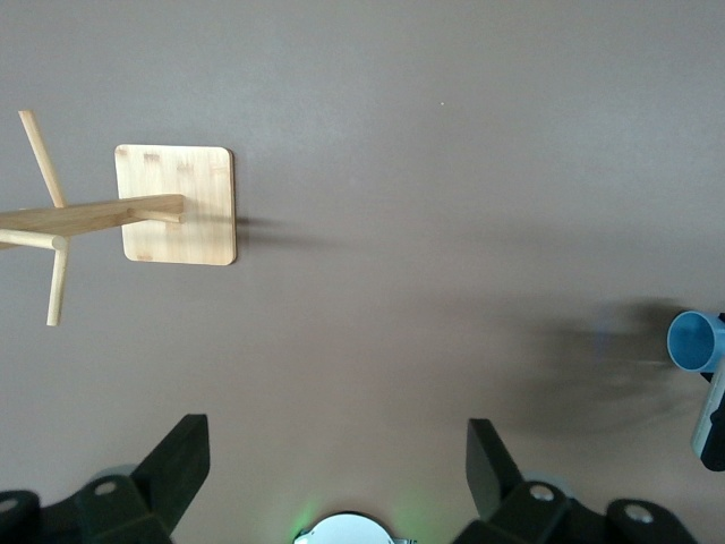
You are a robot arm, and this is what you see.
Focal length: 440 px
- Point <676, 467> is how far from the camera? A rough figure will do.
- 64 cm
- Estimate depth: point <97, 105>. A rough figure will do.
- 58 cm
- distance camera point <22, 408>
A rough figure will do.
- 69 cm
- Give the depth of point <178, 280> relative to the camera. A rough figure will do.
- 63 cm
